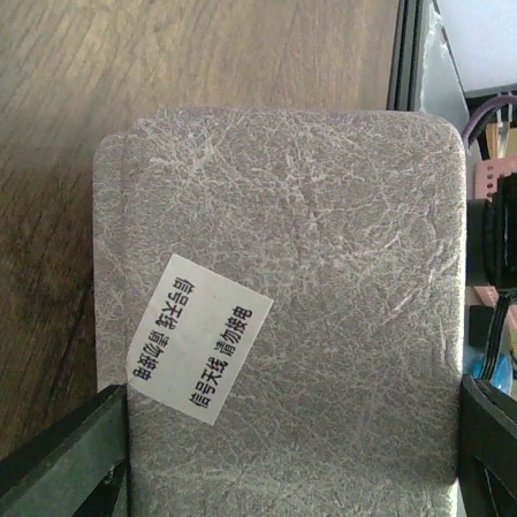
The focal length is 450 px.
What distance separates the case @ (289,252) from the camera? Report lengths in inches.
Around 3.3 in.
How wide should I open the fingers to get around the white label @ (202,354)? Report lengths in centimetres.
Around 2.0 cm.
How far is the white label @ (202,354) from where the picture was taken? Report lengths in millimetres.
Around 84 mm.
